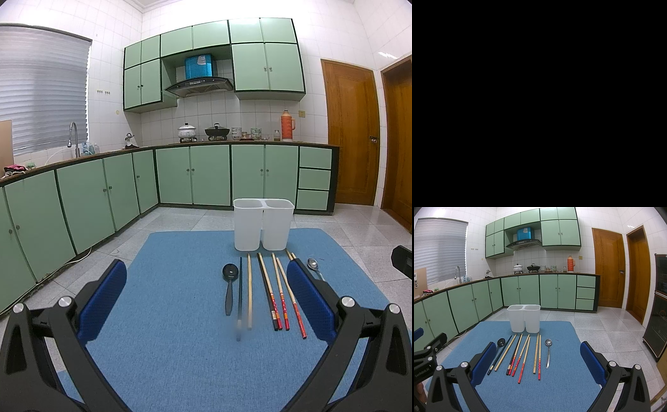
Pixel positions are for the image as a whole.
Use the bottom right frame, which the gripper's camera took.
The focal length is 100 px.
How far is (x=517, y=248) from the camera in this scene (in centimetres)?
224.0

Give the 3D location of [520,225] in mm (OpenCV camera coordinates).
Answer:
(-445, -1903, 1742)

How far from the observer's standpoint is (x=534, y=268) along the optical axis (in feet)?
7.162

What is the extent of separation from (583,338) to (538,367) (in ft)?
3.568

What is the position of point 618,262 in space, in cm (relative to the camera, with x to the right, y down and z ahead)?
(194.9, -119.6, 183.4)

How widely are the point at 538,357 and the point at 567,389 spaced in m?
0.155

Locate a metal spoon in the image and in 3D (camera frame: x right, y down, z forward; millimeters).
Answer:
[548,360], at (27, 175, 322)

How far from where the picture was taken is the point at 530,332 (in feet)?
1.608

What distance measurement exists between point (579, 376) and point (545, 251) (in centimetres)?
258.5

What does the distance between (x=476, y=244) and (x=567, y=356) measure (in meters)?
2.833

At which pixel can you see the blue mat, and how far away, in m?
[554, 391], 0.208 m

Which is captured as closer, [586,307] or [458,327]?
[458,327]

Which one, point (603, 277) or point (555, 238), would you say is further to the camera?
point (603, 277)

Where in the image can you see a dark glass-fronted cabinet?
[662, 307]

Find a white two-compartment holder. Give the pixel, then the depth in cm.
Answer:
(523, 317), 47.0 cm

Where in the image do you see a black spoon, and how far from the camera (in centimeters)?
(500, 343), 39.4 centimeters

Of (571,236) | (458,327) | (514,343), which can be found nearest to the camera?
(514,343)

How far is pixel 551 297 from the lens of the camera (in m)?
2.083

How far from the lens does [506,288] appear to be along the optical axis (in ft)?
7.452

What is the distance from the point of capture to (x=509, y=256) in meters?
2.520

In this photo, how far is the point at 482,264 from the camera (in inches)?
85.70

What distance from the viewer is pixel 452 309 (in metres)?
1.098
